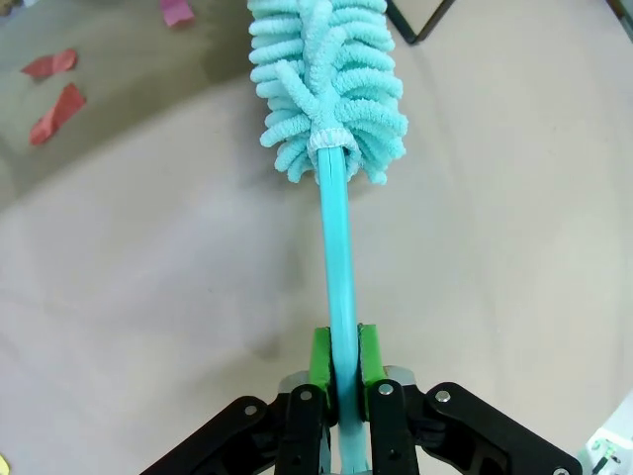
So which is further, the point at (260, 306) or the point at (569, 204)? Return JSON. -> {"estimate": "point at (569, 204)"}
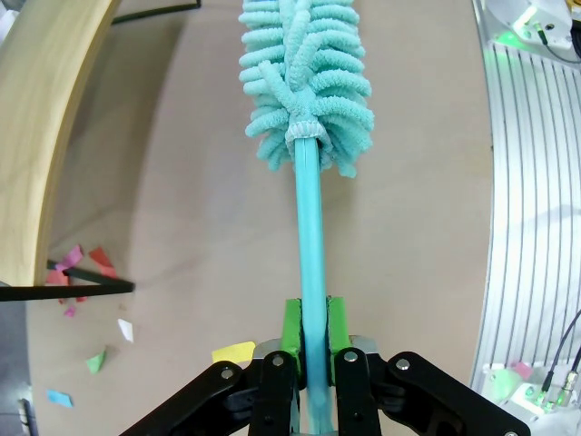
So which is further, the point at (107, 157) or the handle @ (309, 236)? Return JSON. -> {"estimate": "point at (107, 157)"}
